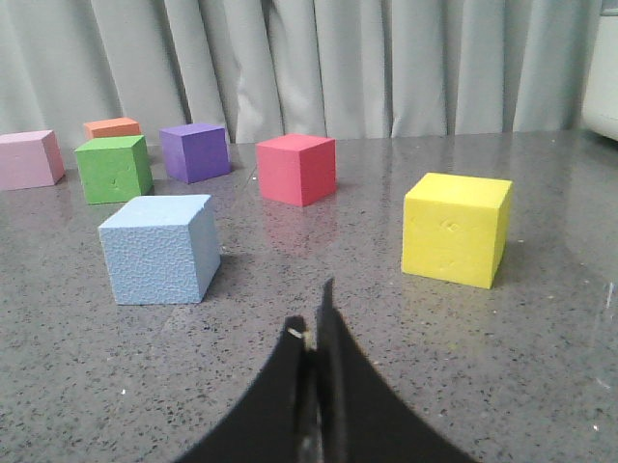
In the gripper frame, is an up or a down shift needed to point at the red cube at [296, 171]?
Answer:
Down
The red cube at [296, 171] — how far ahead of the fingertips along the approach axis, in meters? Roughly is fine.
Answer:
Around 0.37 m
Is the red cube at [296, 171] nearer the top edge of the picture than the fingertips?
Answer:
Yes
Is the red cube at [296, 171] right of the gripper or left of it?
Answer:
Left
